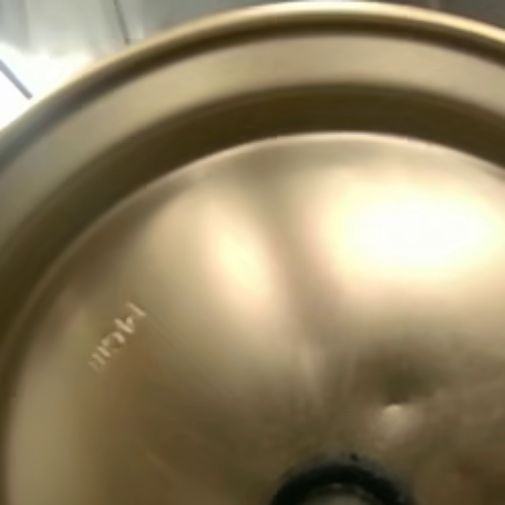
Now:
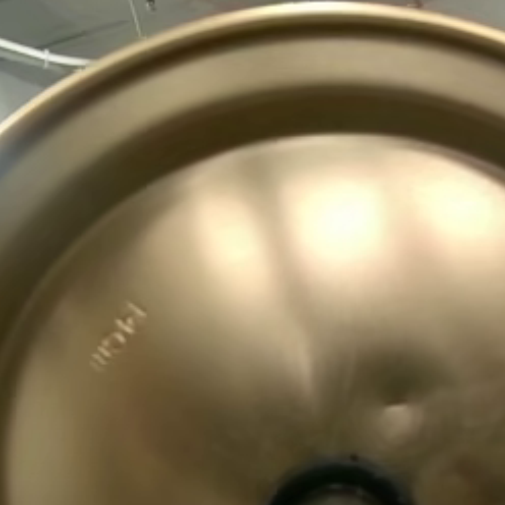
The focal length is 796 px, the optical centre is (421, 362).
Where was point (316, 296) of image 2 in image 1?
moved
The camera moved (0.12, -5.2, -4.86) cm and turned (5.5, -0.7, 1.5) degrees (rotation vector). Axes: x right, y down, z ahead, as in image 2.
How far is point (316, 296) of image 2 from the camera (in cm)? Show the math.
Same point in image 1: it moved, so can't triangulate
Depth ≈ 15.3 cm
